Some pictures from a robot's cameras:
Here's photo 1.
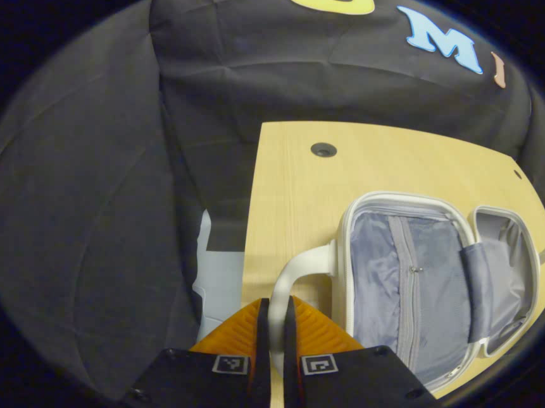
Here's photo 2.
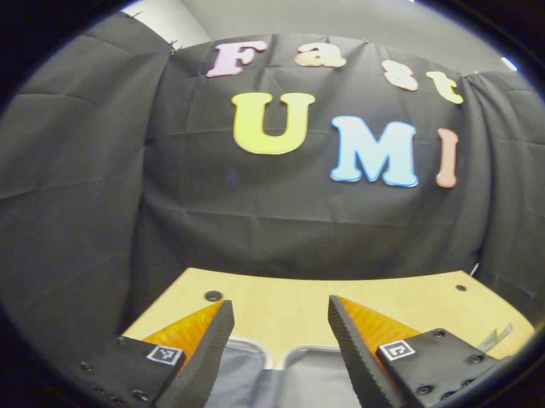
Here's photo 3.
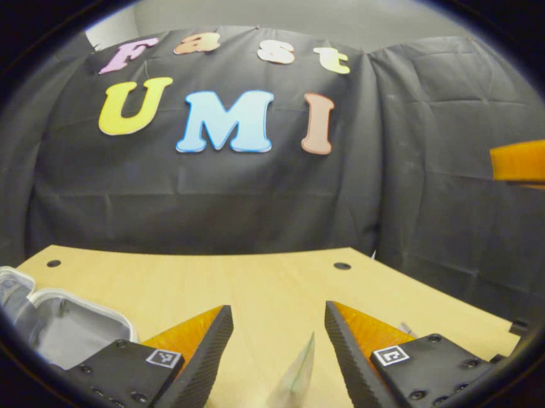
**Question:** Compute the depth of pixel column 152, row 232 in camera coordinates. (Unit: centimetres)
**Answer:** 76.9

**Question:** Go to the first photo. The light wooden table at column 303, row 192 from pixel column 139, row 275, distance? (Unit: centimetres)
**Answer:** 65.4

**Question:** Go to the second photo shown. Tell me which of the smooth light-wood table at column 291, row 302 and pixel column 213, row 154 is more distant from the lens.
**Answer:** pixel column 213, row 154

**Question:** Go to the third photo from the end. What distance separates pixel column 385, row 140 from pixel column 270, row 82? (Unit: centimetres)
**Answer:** 47.7

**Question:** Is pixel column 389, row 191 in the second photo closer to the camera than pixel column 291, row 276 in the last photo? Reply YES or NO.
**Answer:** NO.

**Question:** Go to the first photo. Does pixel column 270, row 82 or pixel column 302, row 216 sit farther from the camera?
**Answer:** pixel column 270, row 82

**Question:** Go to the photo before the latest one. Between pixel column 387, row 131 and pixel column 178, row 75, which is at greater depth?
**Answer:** pixel column 178, row 75

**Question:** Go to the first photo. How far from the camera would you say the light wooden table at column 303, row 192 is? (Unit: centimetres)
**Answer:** 40.8

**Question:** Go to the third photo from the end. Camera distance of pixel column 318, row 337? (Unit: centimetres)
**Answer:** 8.2

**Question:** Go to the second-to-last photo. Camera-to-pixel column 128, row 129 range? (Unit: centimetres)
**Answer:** 87.9

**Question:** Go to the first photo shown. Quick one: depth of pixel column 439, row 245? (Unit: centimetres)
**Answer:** 25.6

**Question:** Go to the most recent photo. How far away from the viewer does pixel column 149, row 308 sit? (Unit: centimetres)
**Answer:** 32.2

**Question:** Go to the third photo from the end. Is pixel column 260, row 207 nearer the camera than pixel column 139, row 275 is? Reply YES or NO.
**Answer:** YES.

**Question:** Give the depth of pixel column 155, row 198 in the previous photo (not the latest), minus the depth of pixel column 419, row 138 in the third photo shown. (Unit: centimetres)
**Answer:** 22.5

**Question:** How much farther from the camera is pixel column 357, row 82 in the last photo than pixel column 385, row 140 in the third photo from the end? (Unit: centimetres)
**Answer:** 41.8

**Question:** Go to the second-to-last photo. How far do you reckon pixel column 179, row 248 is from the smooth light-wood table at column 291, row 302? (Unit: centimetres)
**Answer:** 67.4

